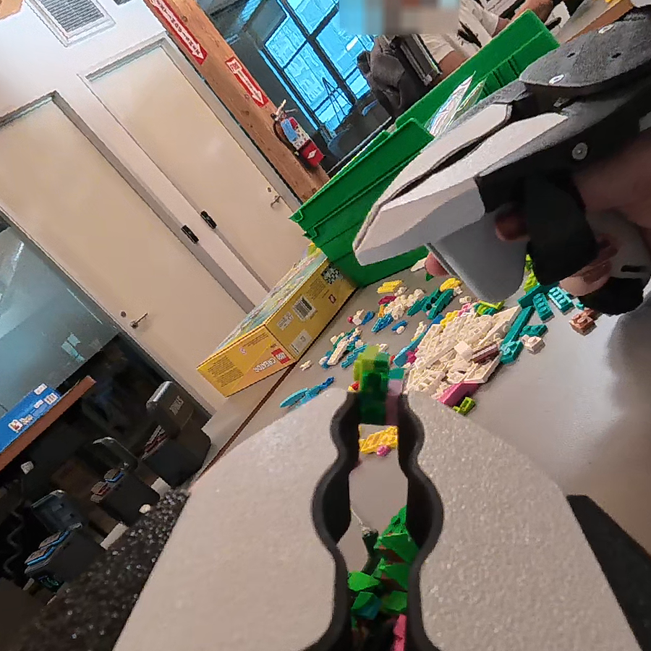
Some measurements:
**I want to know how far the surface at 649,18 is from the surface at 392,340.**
Around 13 inches, point to point.

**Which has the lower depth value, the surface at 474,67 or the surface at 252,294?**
The surface at 474,67 is closer to the camera.

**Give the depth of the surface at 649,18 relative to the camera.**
Around 10 inches.

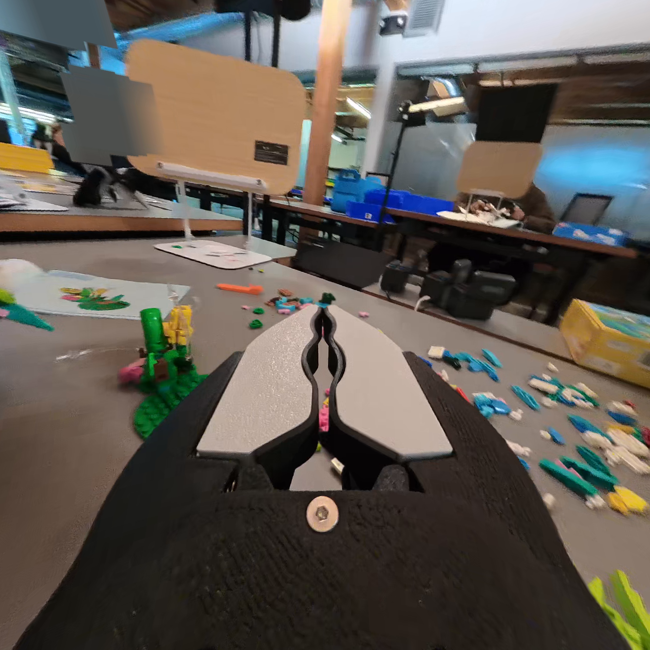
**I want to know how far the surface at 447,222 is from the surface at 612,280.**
Around 109 inches, point to point.

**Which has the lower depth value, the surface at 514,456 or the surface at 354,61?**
The surface at 514,456 is closer to the camera.

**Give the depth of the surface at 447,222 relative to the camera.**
Around 60 inches.

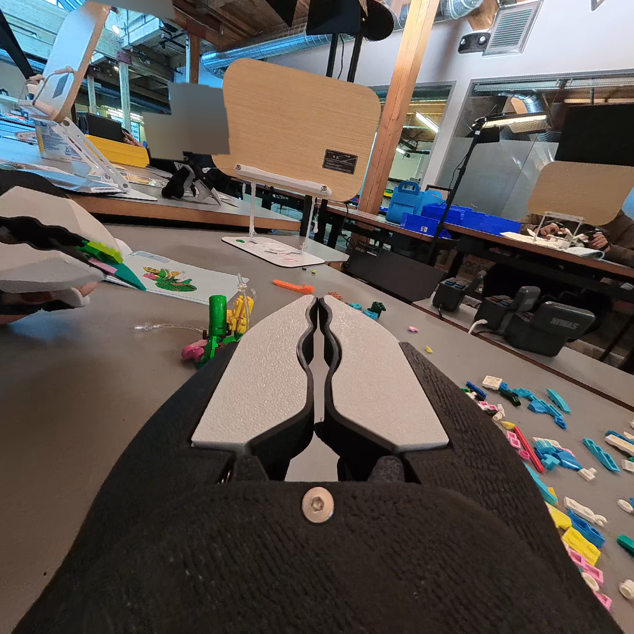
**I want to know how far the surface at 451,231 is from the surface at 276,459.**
Around 79 inches, point to point.

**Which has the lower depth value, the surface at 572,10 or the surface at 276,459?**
The surface at 276,459 is closer to the camera.

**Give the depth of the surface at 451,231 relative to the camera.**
Around 70 inches.

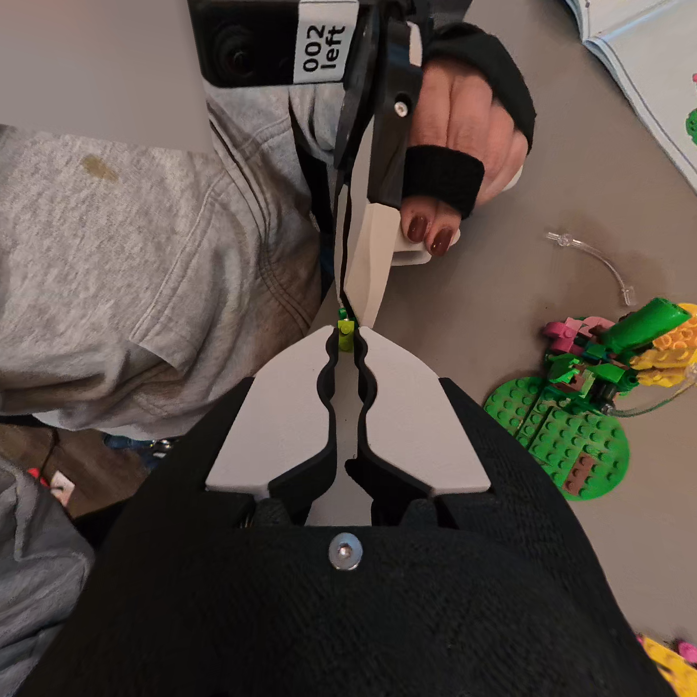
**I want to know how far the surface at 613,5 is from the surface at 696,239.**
Around 8 inches, point to point.

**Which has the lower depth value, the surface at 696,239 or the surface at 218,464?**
The surface at 218,464 is closer to the camera.

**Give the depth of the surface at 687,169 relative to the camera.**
Around 8 inches.

